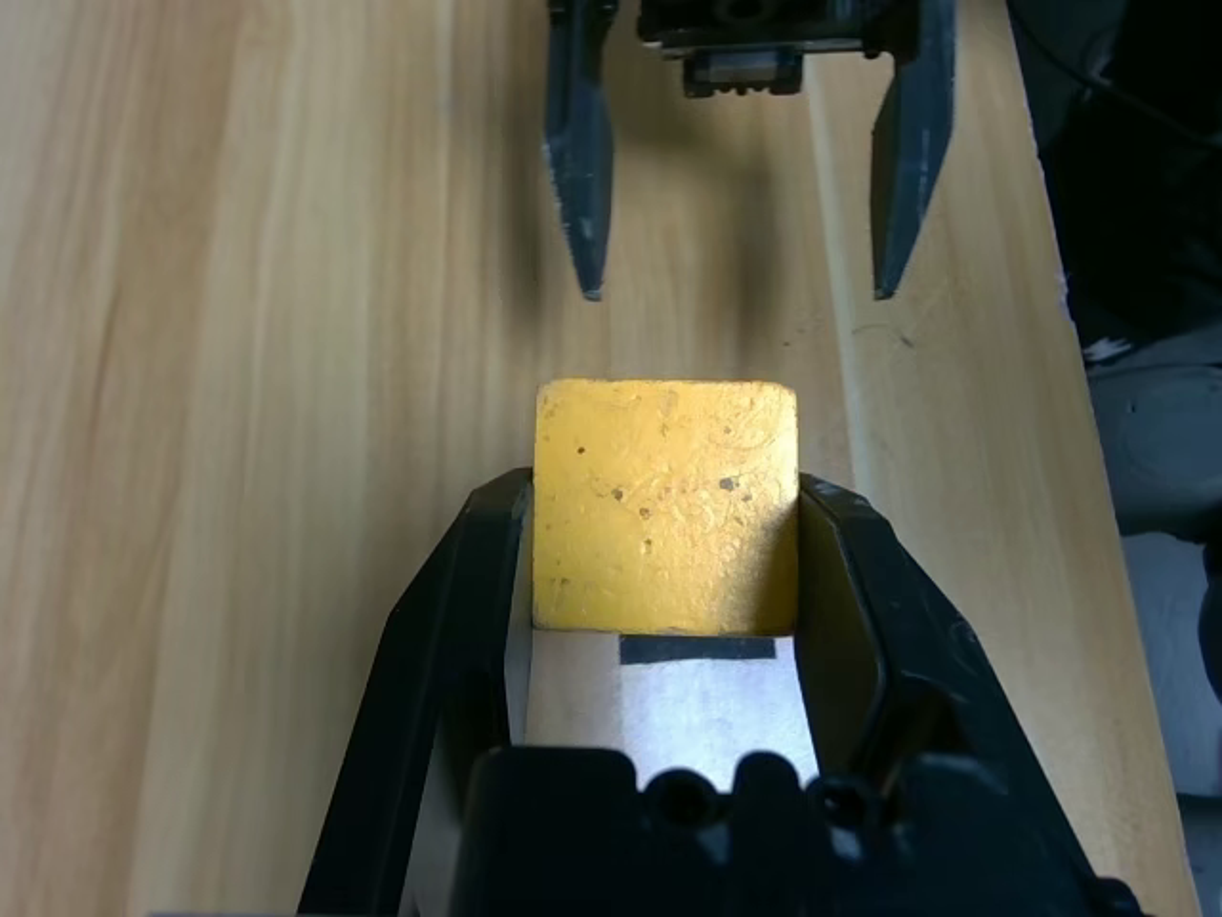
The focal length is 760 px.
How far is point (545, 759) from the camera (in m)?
0.064
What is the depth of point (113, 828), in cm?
19.9
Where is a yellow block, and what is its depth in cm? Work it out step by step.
Location: (663, 478)
Endpoints: (665, 381), (665, 631)
Size in the image = 631 - 381 = 250 px
True size ≈ 3.8 cm
Distance = focal length * true size / size in the image = 760 * 3.8 / 250 = 11.6 cm
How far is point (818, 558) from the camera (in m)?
0.104
